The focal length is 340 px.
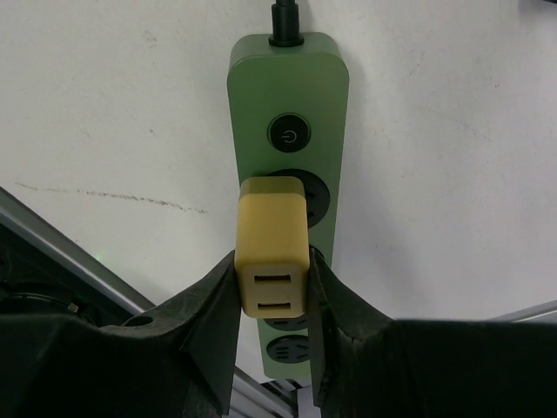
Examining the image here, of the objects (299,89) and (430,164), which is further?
(430,164)

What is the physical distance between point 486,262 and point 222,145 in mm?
199

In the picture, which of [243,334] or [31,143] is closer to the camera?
[243,334]

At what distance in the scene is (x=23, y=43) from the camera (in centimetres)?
13.6

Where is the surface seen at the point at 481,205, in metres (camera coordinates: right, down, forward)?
(0.118, -0.001, 0.203)

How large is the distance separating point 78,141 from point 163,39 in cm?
6.9

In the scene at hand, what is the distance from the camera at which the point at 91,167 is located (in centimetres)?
17.6

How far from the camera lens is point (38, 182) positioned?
0.180 meters

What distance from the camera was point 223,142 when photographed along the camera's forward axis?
16.9cm

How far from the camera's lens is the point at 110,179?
0.594ft

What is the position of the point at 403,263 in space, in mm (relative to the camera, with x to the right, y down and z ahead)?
(82, 39, 236)

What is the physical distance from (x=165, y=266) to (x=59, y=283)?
63 millimetres

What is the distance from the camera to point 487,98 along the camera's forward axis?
0.158 meters

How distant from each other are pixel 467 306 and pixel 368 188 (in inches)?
6.39

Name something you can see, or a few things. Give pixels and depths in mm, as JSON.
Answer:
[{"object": "round power button", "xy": [288, 133], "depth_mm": 134}, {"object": "green power strip", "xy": [290, 96], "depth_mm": 124}, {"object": "yellow plug", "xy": [271, 246], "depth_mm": 125}]

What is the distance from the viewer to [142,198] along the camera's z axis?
191mm

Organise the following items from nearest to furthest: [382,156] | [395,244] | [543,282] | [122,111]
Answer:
1. [122,111]
2. [382,156]
3. [395,244]
4. [543,282]

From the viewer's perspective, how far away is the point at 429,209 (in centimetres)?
20.3
